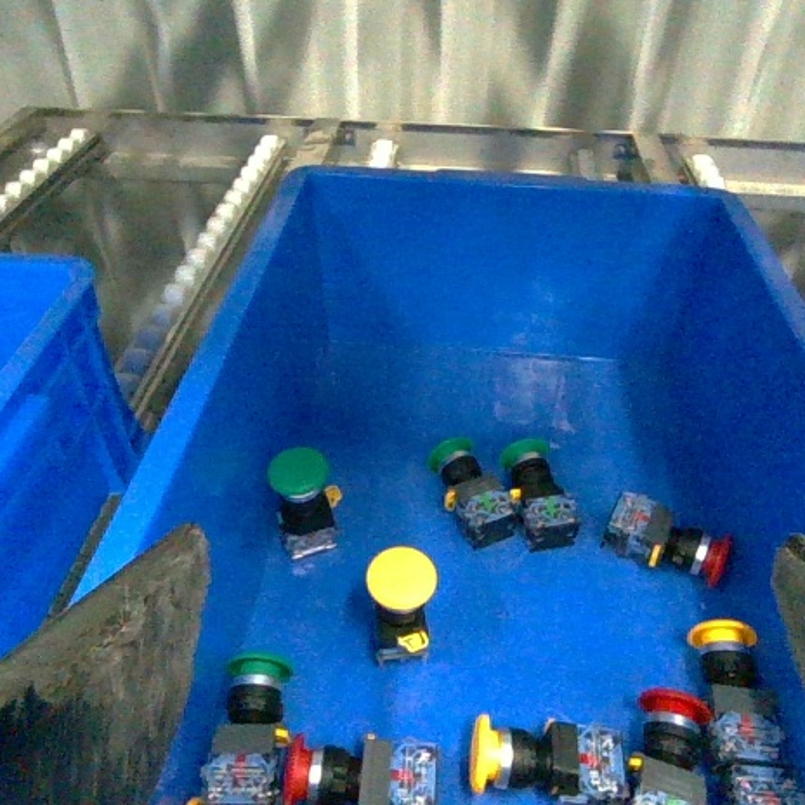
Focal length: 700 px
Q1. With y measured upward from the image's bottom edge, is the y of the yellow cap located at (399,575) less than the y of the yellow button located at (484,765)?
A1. No.

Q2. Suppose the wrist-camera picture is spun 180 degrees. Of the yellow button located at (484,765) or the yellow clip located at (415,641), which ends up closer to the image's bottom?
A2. The yellow clip.

